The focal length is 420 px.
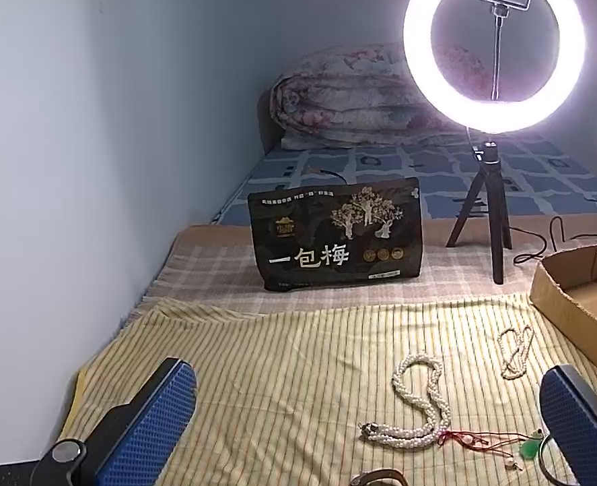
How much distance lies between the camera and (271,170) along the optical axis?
1.181 meters

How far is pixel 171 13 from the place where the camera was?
0.682 m

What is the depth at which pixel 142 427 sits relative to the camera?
8.5 cm

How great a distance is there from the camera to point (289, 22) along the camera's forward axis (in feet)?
5.266

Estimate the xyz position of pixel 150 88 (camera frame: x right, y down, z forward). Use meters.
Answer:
(-0.259, -0.258, 0.644)

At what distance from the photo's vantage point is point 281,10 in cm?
154.7

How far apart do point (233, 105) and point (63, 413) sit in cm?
86.2

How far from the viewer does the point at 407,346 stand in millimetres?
464

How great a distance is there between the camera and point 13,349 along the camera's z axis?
0.350 m

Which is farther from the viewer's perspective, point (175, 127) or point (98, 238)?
point (175, 127)

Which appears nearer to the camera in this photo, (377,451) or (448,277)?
(377,451)

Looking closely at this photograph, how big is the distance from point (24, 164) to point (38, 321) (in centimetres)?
17.0

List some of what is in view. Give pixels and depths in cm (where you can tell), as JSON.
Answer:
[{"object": "striped yellow bedspread", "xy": [261, 360], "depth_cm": 46.7}, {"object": "green pendant", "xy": [527, 448], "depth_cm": 30.6}, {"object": "black snack bag", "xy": [339, 238], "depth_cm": 57.5}, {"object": "thick pearl necklace", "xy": [425, 402]}, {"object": "thin bead necklace", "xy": [515, 350]}, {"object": "tripod", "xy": [493, 201], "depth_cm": 55.4}]

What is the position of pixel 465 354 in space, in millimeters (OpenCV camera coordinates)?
(187, 128, 433)

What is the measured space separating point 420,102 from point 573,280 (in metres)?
0.886

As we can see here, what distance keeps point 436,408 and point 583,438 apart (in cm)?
33.6

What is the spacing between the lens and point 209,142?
0.913 metres

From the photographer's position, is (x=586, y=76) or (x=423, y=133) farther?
(x=586, y=76)
